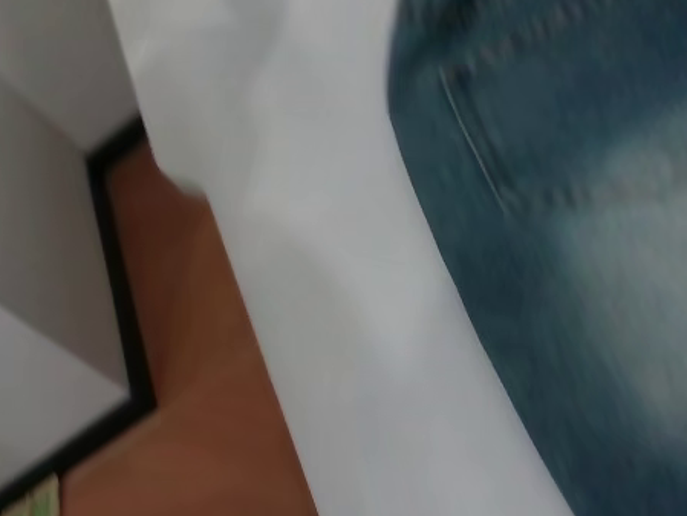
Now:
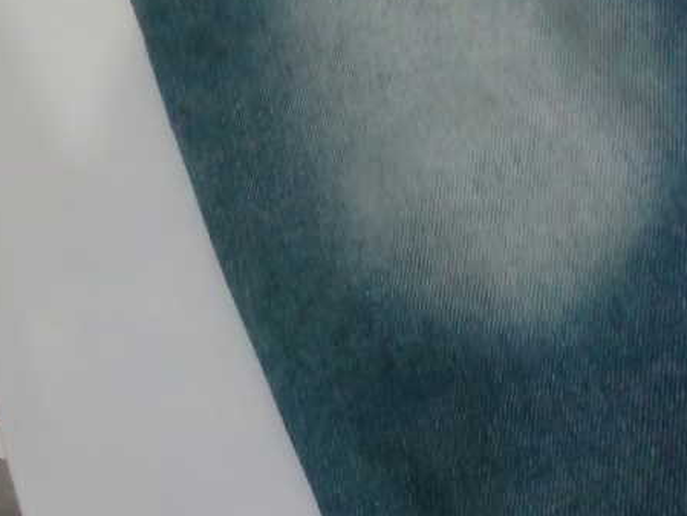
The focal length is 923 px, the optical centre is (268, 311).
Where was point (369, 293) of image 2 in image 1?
[668, 467]
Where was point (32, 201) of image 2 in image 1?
[369, 409]
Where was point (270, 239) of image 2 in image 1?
[574, 428]
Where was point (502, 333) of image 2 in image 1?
out of view
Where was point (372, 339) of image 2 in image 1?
[675, 504]
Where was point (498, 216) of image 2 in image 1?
out of view
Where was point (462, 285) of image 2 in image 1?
out of view
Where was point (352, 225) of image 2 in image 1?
[646, 415]
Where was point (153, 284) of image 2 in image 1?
[475, 467]
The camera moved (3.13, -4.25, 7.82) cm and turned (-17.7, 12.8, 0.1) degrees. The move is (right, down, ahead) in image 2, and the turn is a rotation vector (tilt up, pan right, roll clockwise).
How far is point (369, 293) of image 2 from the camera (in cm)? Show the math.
Match in image 1: (668, 467)
Lens distortion: small
Corrected for the turn = (668, 467) rotated by (17.7, -12.8, -0.1) degrees = (439, 177)
Shift in y = 177 - 293 = -116 px
Pixels from centre = 177 - 311 = -134 px
Depth = (focal length * move down - pixels from centre * move ahead) / shift = (923 * (-4.25) - (-134) * 7.82) / (-116) = (-3922.75 - (-1047.88)) / (-116) = -2874.87 / (-116) = 24.8 cm
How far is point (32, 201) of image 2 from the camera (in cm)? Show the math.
Match in image 1: (369, 409)
Lens distortion: small
Corrected for the turn = (369, 409) rotated by (17.7, -12.8, -0.1) degrees = (160, 120)
Shift in x = 160 - 32 = 128 px
Pixels from centre = 160 - 268 = -108 px
Depth = (focal length * move right - pixels from centre * move ahead) / shift = (923 * 3.13 - (-108) * 7.82) / 128 = (2888.99 - (-844.56)) / 128 = 3733.55 / 128 = 29.2 cm
